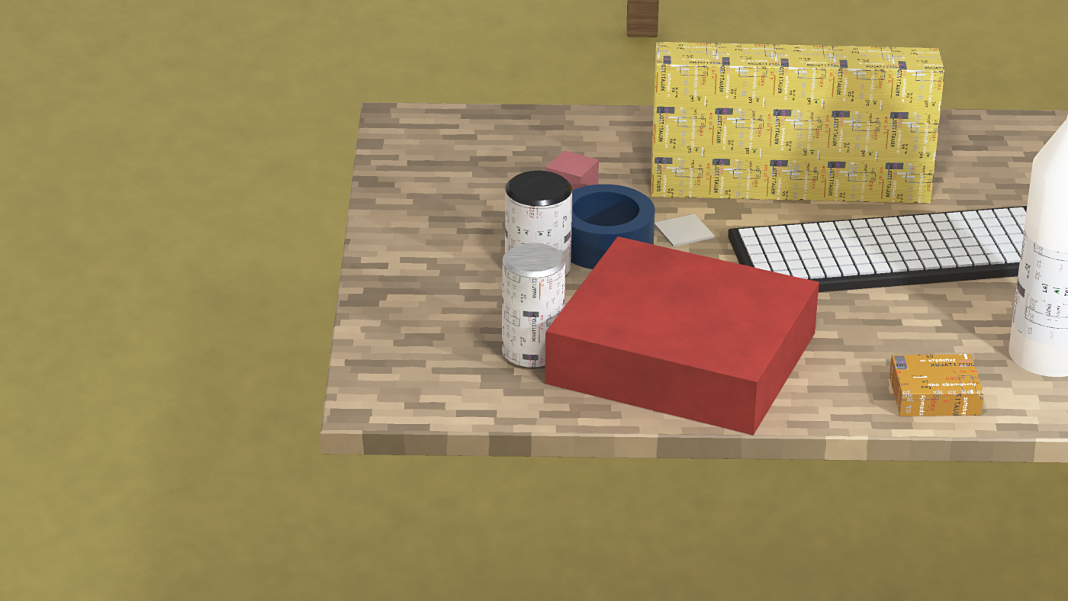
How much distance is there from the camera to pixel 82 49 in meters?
4.902

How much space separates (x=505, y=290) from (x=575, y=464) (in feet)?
3.512

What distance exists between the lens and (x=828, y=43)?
4.949 metres

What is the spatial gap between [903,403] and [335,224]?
1.794 m

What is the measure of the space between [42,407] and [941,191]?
147.2cm

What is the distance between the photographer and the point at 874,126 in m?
3.078

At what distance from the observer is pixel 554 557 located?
11.988ft

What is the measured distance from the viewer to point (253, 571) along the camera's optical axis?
3621 mm

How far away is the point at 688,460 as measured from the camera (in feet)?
12.618

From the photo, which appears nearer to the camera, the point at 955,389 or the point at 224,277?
the point at 955,389

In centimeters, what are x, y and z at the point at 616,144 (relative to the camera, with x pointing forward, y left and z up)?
(324.4, -10.1, 19.0)

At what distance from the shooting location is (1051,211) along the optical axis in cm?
273.1

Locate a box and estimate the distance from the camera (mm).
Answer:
[682,334], 2771 mm

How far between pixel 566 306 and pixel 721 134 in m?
0.388

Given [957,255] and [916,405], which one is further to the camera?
[957,255]

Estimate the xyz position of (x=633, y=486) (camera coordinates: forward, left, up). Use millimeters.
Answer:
(3792, -142, -265)

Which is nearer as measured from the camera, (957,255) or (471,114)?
(957,255)

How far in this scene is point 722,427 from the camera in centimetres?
274.8
